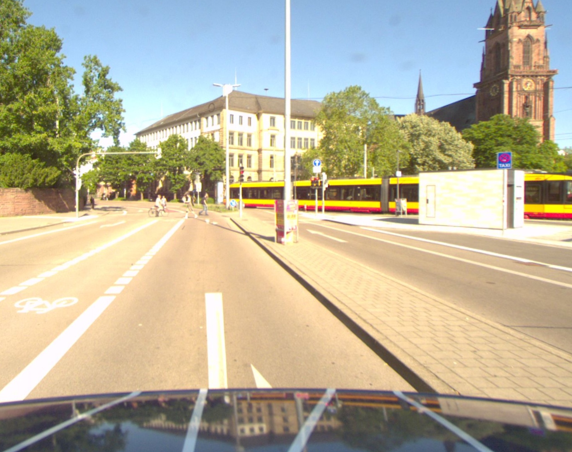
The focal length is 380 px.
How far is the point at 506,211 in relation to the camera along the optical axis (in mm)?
19755

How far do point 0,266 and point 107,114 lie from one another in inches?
1061

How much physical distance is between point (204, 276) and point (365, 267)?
3.67 m

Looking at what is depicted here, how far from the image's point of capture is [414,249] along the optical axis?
42.9 feet

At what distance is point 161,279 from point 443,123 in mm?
74832

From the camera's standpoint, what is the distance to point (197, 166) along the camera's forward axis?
64784 mm

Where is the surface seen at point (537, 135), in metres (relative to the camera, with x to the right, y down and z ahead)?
(51.31, -19.60, 92.42)

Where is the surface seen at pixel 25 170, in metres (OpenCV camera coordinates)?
(-20.98, -4.34, 26.52)

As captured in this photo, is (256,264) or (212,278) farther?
(256,264)

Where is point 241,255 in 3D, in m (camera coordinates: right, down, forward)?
(-1.34, 0.81, 10.59)

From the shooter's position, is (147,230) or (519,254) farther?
(147,230)

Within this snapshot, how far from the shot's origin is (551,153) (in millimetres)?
91462

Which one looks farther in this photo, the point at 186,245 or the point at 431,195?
the point at 431,195

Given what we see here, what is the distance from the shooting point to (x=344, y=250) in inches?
477

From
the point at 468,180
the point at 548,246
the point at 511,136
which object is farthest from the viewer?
the point at 511,136

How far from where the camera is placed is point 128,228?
18.9 metres

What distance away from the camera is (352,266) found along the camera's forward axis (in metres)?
9.36

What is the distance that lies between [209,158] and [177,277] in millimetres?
61344

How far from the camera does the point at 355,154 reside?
233 feet

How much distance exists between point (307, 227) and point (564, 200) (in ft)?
59.9

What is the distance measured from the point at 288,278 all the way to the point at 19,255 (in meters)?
8.48

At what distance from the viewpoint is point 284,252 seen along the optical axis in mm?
10394

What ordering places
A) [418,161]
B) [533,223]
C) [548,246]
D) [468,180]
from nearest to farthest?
[548,246]
[468,180]
[533,223]
[418,161]
